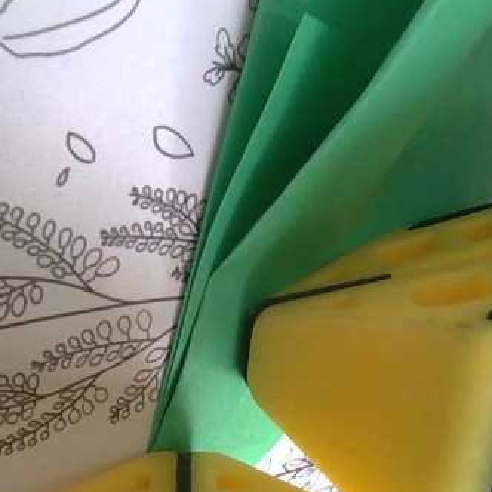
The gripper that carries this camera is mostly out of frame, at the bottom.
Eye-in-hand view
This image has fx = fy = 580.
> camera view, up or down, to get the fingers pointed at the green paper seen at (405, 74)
Up
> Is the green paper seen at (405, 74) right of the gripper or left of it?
Right
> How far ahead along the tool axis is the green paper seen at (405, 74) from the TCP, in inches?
0.8 inches
